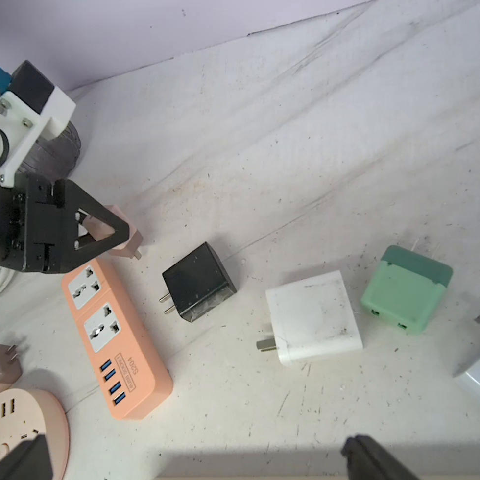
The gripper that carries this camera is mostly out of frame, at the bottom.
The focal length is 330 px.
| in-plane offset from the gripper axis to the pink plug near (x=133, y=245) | left: 6.5 cm, down: 5.0 cm |
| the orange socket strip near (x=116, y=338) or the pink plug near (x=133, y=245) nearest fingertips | orange socket strip |
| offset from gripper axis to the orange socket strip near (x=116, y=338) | left: 7.1 cm, down: 10.1 cm |
